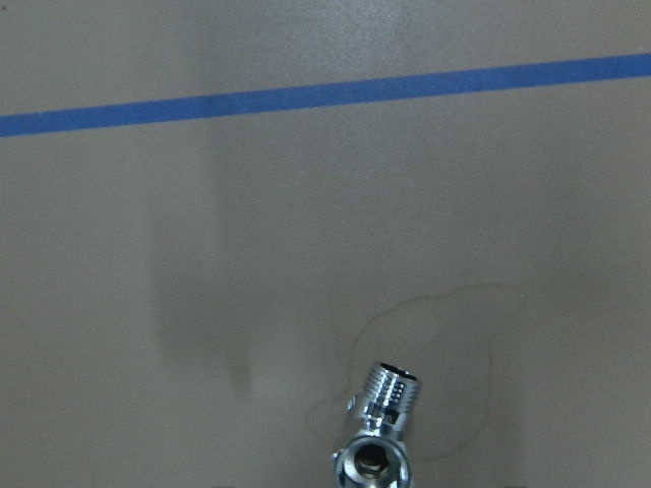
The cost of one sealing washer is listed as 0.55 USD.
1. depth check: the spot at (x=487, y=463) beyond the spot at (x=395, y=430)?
yes
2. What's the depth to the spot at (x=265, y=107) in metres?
About 0.215m from the camera.
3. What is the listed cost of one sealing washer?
The listed cost of one sealing washer is 0.55 USD.
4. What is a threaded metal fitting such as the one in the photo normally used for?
It is normally used to connect pipes or hoses in a plumbing system.
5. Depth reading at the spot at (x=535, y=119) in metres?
Close to 0.207m.
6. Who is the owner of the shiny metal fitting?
It is not possible to tell from the photo who owns the fitting.
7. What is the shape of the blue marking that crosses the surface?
A long, straight strip
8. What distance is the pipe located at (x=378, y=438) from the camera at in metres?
0.160m.
